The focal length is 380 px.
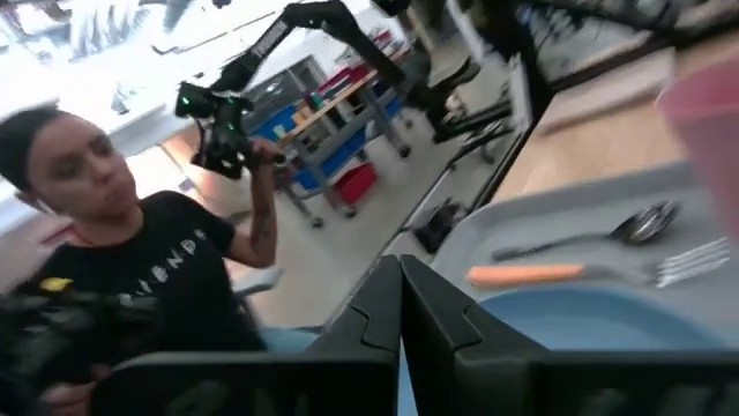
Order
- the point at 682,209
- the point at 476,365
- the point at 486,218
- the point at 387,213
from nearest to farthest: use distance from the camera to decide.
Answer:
the point at 476,365 < the point at 682,209 < the point at 486,218 < the point at 387,213

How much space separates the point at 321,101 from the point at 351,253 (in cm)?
166.1

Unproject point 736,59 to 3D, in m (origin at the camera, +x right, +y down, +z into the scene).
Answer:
(0.251, -0.100, 0.253)

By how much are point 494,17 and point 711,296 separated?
2.005 feet

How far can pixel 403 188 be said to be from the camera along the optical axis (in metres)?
3.595

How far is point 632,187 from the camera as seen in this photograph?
1.175ft

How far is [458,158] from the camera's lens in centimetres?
334.4

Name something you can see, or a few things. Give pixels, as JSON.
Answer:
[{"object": "person", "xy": [127, 266]}]

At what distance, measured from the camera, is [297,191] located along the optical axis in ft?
13.381

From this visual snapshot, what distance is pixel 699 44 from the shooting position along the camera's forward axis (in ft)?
1.798

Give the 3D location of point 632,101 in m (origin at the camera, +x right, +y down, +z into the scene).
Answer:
(0.375, -0.149, 0.524)

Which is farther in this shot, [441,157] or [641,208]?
[441,157]

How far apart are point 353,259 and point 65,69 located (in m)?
3.393

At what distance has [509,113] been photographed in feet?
2.676

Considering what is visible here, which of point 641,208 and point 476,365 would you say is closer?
point 476,365

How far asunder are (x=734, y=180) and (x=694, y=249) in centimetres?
6.1

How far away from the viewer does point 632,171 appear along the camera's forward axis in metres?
0.359

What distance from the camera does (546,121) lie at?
62.8 cm
